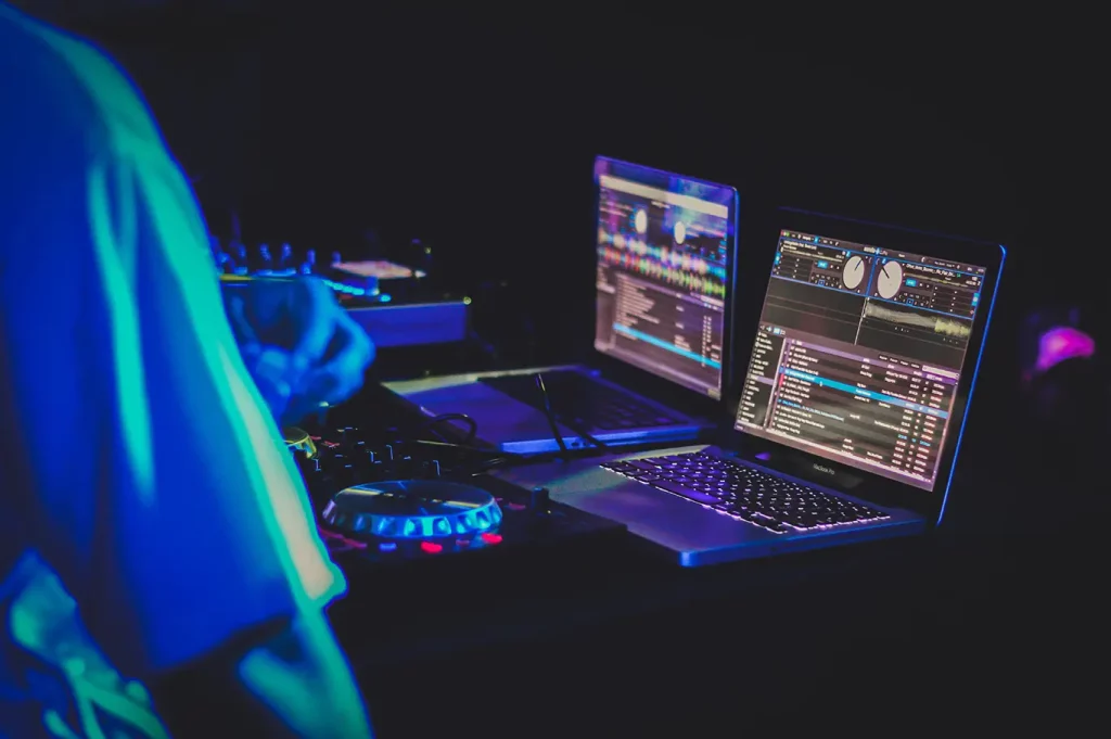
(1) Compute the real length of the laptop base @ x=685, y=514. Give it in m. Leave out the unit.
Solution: 0.31
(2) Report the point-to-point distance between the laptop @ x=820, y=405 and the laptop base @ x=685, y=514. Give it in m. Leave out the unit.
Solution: 0.16
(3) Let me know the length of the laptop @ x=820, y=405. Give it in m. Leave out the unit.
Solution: 0.35
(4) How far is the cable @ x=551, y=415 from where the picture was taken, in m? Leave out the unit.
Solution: 1.56
